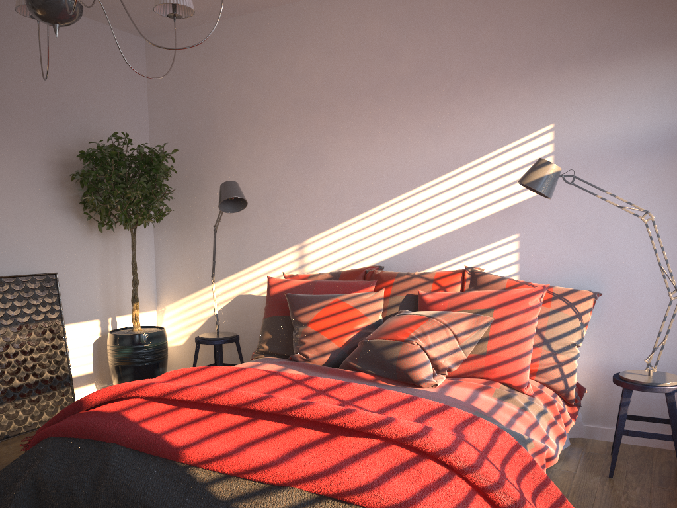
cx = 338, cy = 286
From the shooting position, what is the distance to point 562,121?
3425mm

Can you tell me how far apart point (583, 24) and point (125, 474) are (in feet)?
10.8

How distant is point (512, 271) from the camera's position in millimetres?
3636

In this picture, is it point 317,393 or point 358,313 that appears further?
point 358,313

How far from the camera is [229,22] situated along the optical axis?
4.50 metres

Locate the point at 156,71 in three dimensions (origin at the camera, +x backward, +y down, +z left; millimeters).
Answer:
(-4900, -1800, 1525)

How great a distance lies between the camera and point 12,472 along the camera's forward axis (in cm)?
233

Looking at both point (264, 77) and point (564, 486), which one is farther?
point (264, 77)

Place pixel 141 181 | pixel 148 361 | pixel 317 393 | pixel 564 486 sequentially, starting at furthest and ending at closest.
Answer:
pixel 148 361, pixel 141 181, pixel 564 486, pixel 317 393

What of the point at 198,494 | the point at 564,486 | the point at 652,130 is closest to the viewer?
the point at 198,494

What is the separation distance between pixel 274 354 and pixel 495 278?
140cm

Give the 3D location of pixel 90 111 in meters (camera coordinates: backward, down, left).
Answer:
(-4.48, -1.34, 1.90)

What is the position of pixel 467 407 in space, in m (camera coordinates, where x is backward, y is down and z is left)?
(-2.48, 0.52, -0.55)

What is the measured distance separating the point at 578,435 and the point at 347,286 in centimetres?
163

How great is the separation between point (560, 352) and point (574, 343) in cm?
11

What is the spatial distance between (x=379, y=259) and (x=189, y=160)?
1881 mm

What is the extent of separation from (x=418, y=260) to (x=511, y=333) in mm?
1107

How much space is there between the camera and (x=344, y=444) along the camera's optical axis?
194cm

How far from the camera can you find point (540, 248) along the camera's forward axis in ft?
11.6

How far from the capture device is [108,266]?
466 centimetres

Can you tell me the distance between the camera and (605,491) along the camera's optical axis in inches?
109

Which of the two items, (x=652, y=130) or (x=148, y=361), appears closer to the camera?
(x=652, y=130)

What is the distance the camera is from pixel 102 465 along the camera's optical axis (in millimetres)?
2147
